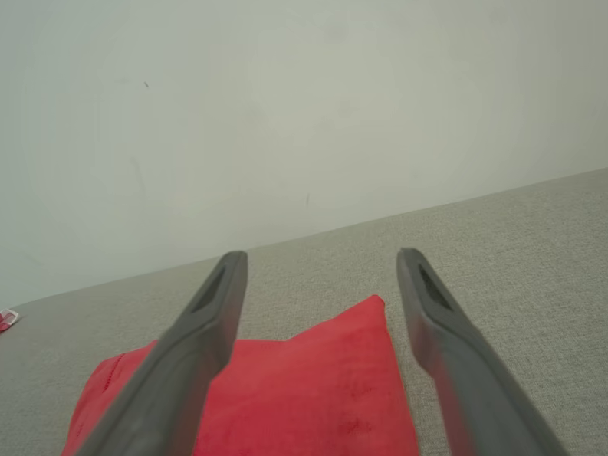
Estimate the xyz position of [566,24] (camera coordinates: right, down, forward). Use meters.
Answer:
(0.350, -0.274, 0.477)

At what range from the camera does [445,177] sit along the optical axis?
0.58 m

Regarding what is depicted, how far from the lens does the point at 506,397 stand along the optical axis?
0.06 m

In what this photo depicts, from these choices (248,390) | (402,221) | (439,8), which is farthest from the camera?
(439,8)

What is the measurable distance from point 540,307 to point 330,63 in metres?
0.45

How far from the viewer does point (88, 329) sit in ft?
1.38

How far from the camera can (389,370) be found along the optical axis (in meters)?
0.19

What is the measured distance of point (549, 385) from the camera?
0.19 meters

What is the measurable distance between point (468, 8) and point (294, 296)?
450 mm

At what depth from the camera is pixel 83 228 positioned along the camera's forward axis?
0.74m

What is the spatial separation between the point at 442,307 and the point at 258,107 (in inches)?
22.02

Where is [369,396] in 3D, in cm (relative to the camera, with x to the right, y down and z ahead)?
(3.3, 8.5, 18.1)

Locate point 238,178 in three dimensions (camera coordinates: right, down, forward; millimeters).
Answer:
(-109, -83, 645)

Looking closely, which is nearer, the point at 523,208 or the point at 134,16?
the point at 523,208

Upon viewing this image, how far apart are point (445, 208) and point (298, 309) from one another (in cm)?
23.2

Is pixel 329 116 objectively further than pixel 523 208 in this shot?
Yes

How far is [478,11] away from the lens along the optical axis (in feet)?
1.62

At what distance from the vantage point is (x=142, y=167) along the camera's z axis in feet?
2.19

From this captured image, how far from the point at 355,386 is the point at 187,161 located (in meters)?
0.55

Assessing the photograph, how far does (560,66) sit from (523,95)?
5.8cm

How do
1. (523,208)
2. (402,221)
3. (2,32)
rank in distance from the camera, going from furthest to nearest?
(2,32) → (402,221) → (523,208)

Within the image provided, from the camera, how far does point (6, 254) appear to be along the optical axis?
31.42 inches

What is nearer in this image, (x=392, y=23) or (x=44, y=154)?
(x=392, y=23)
